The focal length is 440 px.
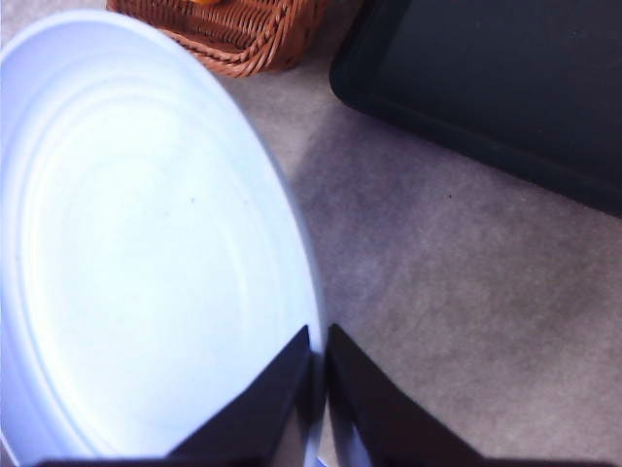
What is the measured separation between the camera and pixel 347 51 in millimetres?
302

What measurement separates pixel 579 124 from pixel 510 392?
5.55 inches

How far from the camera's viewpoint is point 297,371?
0.092 m

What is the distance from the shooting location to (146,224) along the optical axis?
6.74 inches

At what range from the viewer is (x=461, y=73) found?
10.26 inches

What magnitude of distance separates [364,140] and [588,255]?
14.4 cm

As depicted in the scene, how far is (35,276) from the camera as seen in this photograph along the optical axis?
210 millimetres

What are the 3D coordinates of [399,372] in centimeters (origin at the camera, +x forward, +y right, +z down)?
(25.1, 4.6, 8.0)

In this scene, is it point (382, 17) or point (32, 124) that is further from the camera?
point (382, 17)

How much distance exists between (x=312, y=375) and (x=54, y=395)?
6.22 inches

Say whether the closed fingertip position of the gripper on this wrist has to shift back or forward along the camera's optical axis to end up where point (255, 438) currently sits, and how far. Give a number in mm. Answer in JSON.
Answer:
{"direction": "back", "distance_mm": 54}

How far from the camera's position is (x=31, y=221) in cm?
20.5

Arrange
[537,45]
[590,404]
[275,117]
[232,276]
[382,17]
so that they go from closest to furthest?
[232,276], [590,404], [537,45], [382,17], [275,117]

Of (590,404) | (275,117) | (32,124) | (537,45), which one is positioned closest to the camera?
(32,124)

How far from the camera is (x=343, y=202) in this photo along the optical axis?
0.946ft

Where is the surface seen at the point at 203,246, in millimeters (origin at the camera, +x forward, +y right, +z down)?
(156, -41, 5)

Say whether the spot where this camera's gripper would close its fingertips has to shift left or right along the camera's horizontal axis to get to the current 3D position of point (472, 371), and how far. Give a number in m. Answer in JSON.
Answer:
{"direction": "right", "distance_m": 0.080}

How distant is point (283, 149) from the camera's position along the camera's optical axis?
1.054ft

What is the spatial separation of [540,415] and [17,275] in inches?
10.30

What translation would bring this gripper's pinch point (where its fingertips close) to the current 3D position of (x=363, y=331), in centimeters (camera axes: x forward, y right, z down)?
(14.3, 2.6, 3.1)

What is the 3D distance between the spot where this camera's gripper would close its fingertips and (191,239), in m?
0.065

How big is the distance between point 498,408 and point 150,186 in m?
0.196

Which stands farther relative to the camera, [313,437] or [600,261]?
[600,261]

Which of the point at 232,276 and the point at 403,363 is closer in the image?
the point at 232,276

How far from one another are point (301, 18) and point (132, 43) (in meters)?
0.167

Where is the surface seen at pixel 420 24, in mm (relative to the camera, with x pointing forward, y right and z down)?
(279, 64, -132)

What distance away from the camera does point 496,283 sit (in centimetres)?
23.4
